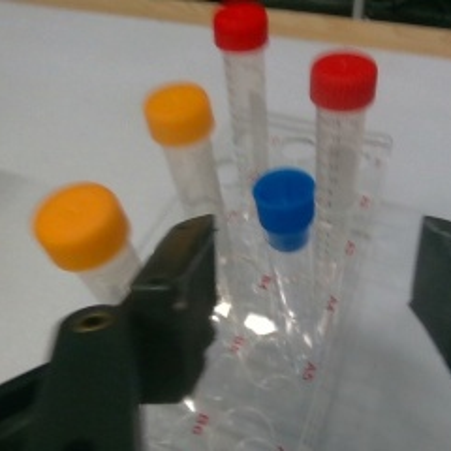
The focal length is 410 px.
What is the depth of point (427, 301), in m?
0.09
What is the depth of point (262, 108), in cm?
17.5
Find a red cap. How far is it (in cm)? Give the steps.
Location: (344, 76)
Edges: (311, 80), (376, 80)
Size in pixels = 376 - 311 = 65 px
True size ≈ 2.0 cm
Distance from the camera = focal length × true size / size in pixels = 410 × 2.0 / 65 = 12.6 cm
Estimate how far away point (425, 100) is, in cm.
32.1
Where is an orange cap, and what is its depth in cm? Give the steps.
Location: (81, 224)
Edges: (57, 190), (105, 262)
Size in pixels = √((105 - 57)² + (262 - 190)²) = 87 px
True size ≈ 2.2 cm
Distance from the camera = focal length × true size / size in pixels = 410 × 2.2 / 87 = 10.4 cm
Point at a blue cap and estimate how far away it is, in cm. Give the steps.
Location: (282, 190)
Edges: (283, 170), (283, 250)
Size in pixels = 250 - 170 = 80 px
True size ≈ 2.2 cm
Distance from the camera = focal length × true size / size in pixels = 410 × 2.2 / 80 = 11.3 cm
